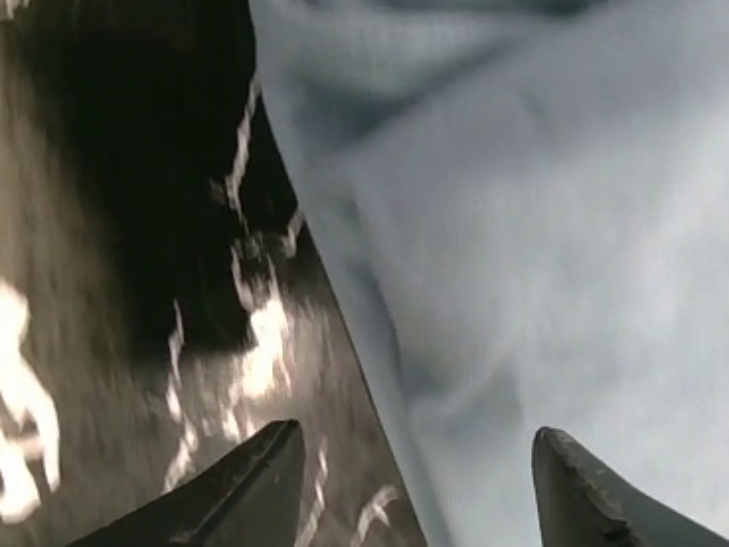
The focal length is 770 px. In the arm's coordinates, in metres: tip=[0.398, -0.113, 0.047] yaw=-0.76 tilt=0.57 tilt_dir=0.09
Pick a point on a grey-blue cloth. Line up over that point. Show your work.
Grey-blue cloth: pixel (672, 155)
Where the gripper would land: (400, 424)
Offset right in the picture ≈ 0.054 m
Offset up in the picture ≈ 0.052 m
Picture right, in the arm's axes = (cos(yaw), sin(yaw)) = (cos(-0.76), sin(-0.76)) = (0.725, -0.689)
Picture up, in the arm's axes = (-sin(yaw), cos(yaw)) = (0.689, 0.725)
Move = offset right × picture right + offset up × picture up = 0.054 × (0.725, -0.689) + 0.052 × (0.689, 0.725) = (0.075, 0.000) m
Goal = tip + move = (0.398, -0.113) + (0.075, 0.000) = (0.473, -0.113) m
Distance to move = √(0.075² + 0.000²) = 0.075 m
Already lined up (within 0.02 m)? 0.075 ≥ 0.02, so no
